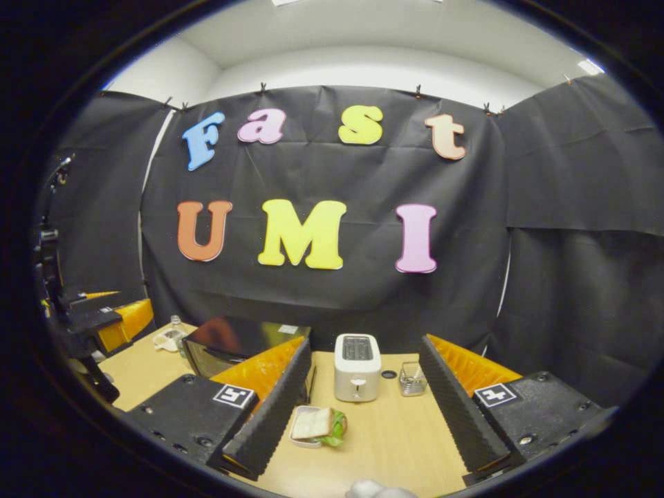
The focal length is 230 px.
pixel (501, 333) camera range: 0.684 metres
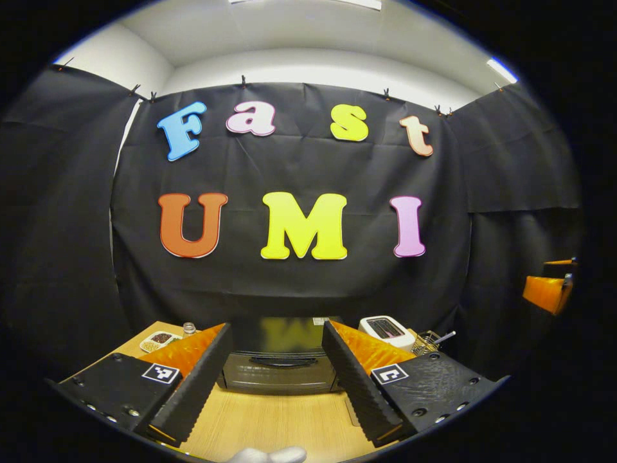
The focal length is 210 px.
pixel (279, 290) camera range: 0.766 metres
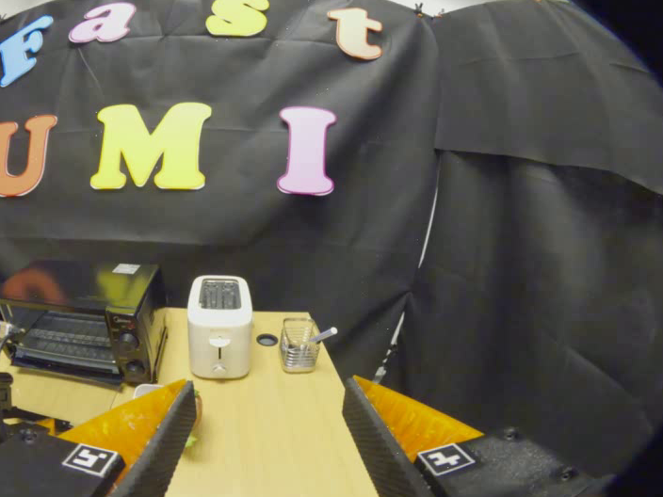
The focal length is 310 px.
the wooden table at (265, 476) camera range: 0.307 metres
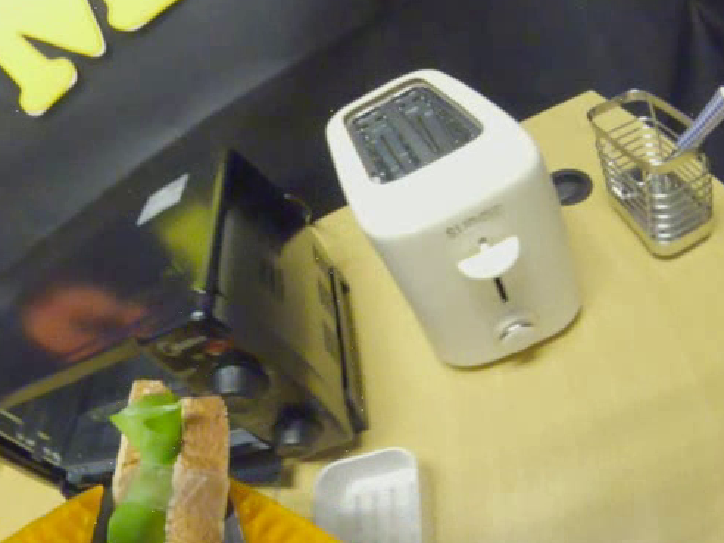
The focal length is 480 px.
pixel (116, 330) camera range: 0.252 metres
